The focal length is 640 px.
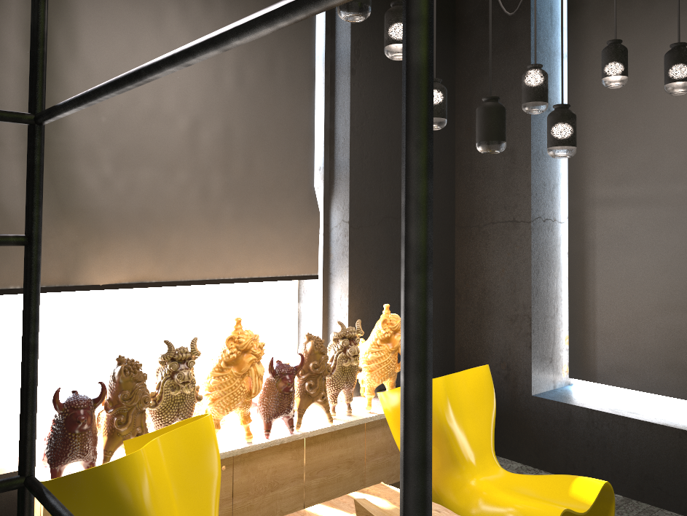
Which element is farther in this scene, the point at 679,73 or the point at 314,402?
the point at 314,402

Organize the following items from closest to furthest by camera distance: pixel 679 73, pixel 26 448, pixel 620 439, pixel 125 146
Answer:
pixel 26 448, pixel 679 73, pixel 125 146, pixel 620 439

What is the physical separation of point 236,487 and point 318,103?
8.29 ft

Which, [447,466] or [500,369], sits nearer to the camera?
[447,466]

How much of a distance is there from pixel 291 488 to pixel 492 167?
2642mm

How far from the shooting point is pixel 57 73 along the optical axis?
3248 mm

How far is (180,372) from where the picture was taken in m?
3.07

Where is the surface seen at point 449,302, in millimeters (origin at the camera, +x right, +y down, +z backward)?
(823, 343, -5031)

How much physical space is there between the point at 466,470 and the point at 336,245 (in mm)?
1731

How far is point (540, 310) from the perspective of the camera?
4627mm

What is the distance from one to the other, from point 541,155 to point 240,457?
2.89m

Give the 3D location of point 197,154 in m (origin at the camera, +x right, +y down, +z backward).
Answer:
(-0.87, -0.62, -3.81)

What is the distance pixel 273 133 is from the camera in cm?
416

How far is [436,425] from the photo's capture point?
10.7 feet

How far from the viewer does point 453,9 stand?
16.3 feet

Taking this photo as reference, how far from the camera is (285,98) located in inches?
166

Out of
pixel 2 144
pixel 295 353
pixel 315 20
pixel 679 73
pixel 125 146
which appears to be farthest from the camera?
pixel 295 353

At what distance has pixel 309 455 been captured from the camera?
3.67 meters

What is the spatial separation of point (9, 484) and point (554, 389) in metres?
4.60

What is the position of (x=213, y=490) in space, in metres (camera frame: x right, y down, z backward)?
(-0.50, 0.88, -2.53)

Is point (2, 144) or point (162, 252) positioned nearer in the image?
point (2, 144)

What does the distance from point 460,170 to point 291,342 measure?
72.6 inches

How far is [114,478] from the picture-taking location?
2.12m
